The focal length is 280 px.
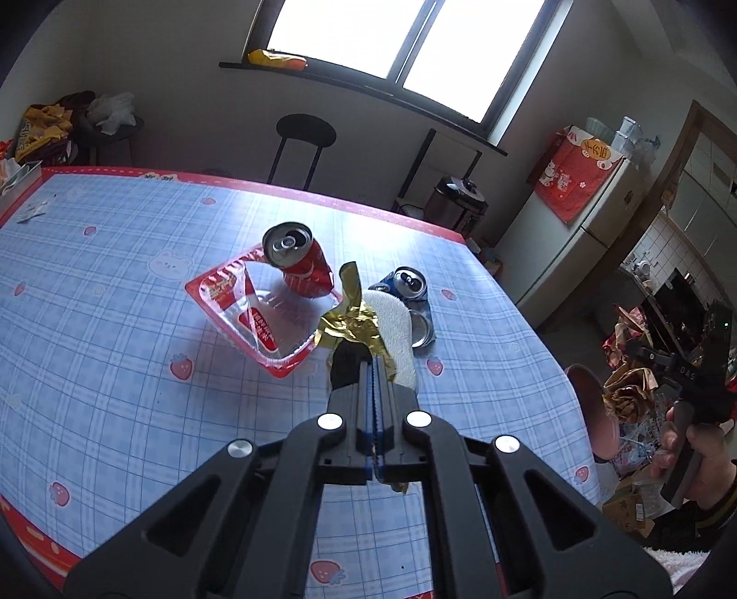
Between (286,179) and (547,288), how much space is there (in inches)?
63.96

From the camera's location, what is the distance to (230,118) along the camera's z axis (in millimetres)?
939

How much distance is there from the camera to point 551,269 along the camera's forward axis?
139.8 centimetres

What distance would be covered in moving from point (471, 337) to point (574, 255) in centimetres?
139.7

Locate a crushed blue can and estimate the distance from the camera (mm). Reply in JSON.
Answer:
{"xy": [406, 286], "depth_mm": 402}

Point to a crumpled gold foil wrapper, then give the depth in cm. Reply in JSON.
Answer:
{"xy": [353, 323], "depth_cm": 14.2}

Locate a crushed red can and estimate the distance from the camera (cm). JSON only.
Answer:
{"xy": [300, 263], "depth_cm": 27.0}

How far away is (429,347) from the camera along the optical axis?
372 millimetres

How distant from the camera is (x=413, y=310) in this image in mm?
373

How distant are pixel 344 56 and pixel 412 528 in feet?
5.118

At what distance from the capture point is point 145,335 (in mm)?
231

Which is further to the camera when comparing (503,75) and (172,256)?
(503,75)

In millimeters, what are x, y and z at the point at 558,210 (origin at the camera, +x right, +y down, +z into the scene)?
(1097, -490, 1325)

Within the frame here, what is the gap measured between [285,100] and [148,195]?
2.874 feet

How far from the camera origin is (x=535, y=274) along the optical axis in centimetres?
150.6

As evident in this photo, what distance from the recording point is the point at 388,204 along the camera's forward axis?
1.551 metres

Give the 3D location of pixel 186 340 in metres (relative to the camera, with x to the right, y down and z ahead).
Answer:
(-0.192, 0.047, 0.252)

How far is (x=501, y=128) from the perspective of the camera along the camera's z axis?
134.1cm

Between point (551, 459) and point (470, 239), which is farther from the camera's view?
point (470, 239)

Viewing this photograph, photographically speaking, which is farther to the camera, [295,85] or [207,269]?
[295,85]

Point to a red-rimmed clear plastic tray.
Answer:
[258,318]
